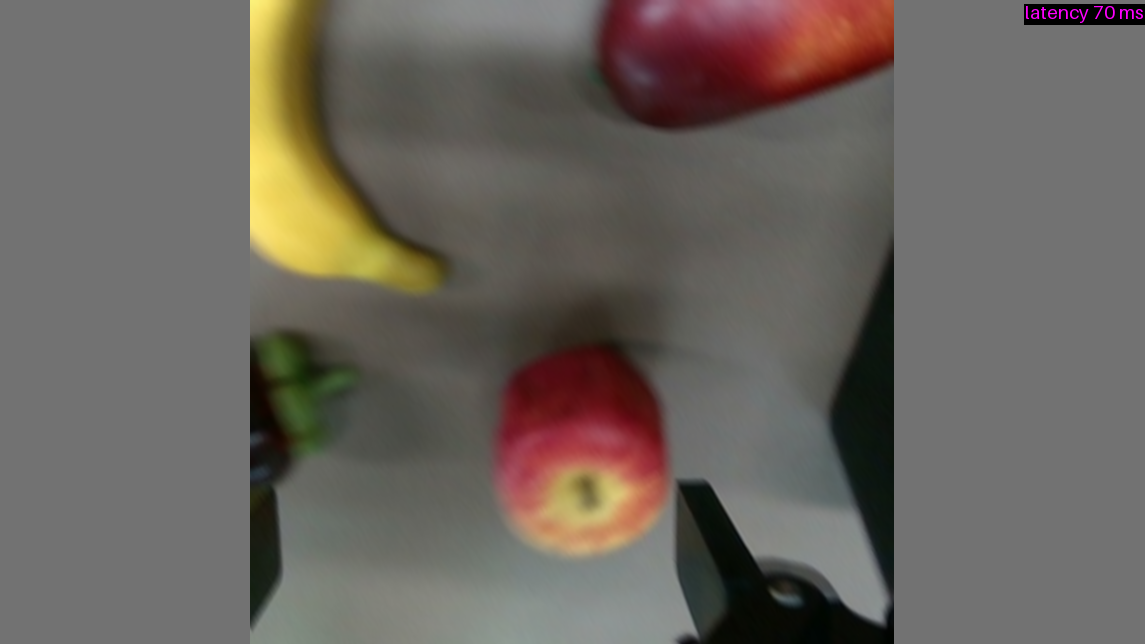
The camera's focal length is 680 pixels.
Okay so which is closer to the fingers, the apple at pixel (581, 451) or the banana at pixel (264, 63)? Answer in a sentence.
Measured against the apple at pixel (581, 451) and the banana at pixel (264, 63), the gripper tips sit closer to the apple.
